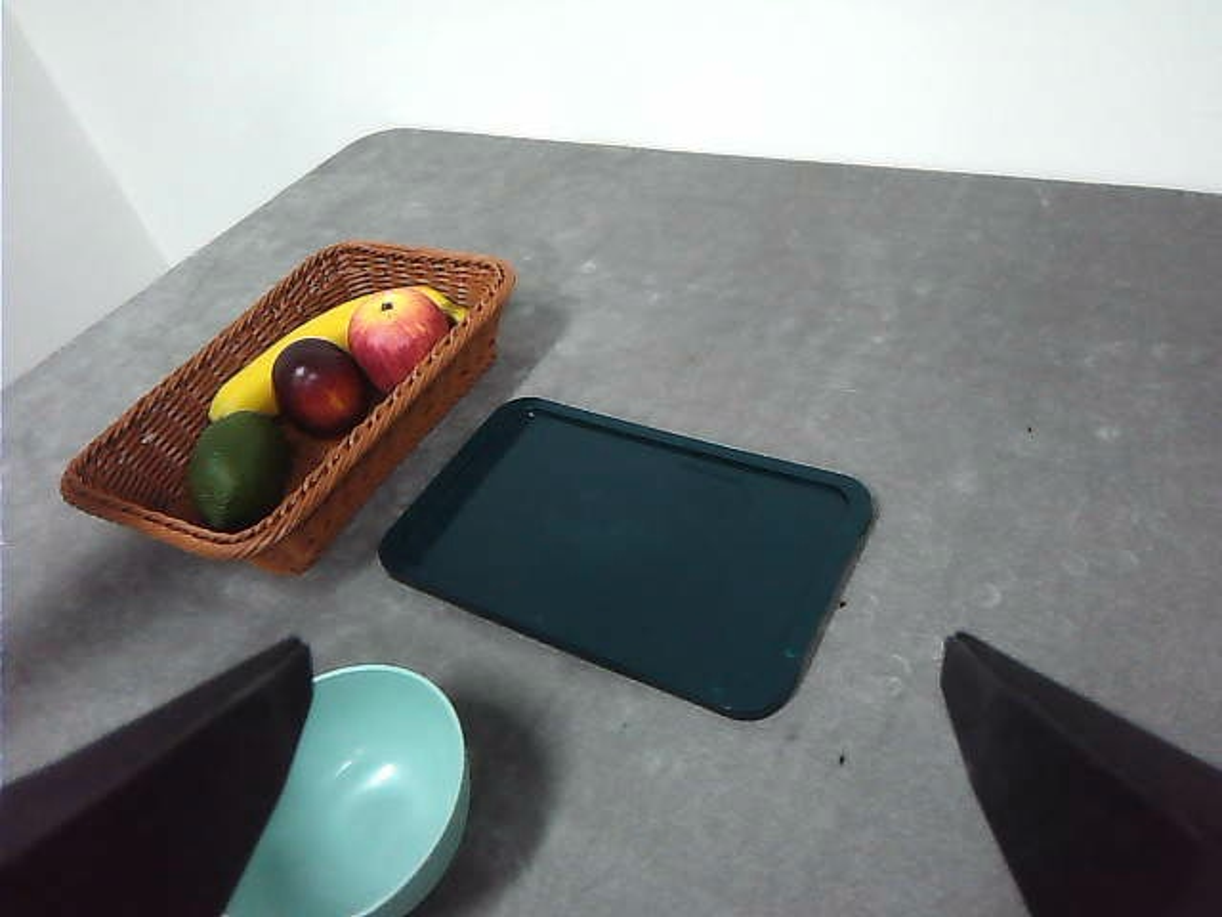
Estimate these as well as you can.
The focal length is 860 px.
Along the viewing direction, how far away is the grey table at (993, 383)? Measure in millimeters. About 541 mm
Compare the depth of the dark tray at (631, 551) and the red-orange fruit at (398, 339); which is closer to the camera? The dark tray
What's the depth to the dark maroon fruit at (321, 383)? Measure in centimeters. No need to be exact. About 57 cm
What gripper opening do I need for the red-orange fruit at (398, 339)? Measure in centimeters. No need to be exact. About 7 cm
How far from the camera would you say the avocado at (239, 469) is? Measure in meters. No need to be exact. About 0.53 m
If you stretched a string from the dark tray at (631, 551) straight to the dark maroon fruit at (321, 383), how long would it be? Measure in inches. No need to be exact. About 10 in
